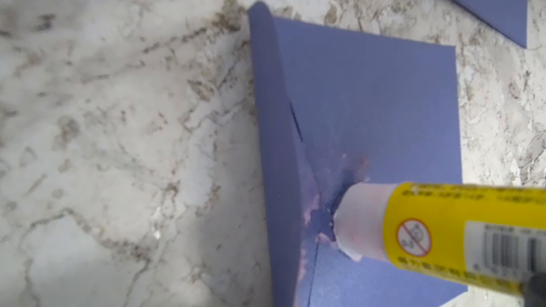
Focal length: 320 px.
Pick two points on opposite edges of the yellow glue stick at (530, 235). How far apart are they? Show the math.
Actual size ≈ 1.6 cm
Endpoints: (530, 276), (532, 188)
Size in the image = √((532 - 530)² + (276 - 188)²) = 88 px
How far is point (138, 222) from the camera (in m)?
0.08
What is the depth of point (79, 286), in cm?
7.2
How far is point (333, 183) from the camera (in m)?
0.11
